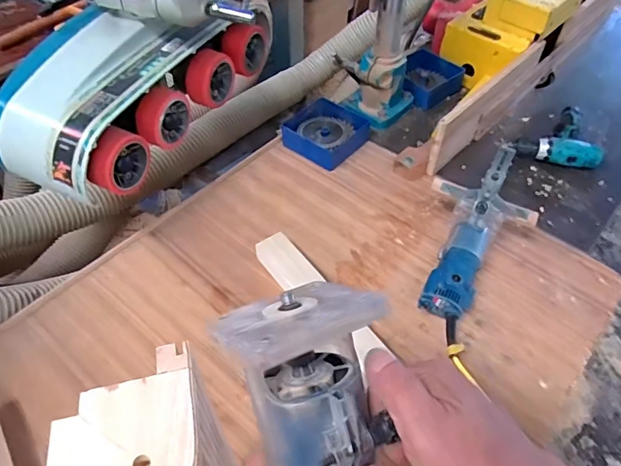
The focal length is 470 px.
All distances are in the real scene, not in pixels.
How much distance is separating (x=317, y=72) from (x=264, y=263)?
0.811 metres

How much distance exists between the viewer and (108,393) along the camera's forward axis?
0.330 m

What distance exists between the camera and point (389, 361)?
0.289 m

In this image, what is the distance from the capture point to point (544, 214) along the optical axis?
933 millimetres

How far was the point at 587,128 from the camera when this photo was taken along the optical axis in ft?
3.554

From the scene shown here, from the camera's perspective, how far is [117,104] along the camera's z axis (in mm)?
749

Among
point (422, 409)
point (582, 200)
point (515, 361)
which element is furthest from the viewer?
point (582, 200)

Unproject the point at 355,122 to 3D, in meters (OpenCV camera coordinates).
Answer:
(0.101, -0.248, 1.062)

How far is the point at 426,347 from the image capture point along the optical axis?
2.501 feet

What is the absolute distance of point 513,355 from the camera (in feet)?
2.493

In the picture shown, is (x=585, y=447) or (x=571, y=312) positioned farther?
(x=585, y=447)

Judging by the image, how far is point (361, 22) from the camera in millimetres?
1395

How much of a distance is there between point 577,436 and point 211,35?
148.6 cm

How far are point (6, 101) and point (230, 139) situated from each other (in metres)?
0.586

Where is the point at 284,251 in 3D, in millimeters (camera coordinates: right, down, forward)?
(-45, 33, 817)

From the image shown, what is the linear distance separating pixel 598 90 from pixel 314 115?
0.746 m

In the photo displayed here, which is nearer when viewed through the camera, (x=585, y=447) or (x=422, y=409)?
(x=422, y=409)

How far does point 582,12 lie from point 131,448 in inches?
53.04

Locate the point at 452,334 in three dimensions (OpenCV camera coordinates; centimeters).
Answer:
(22.4, 16.0, 74.5)

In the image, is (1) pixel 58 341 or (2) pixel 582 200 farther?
(2) pixel 582 200

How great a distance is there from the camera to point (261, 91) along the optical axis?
1388mm

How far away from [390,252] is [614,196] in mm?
494

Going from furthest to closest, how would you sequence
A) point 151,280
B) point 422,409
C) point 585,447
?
point 585,447
point 151,280
point 422,409
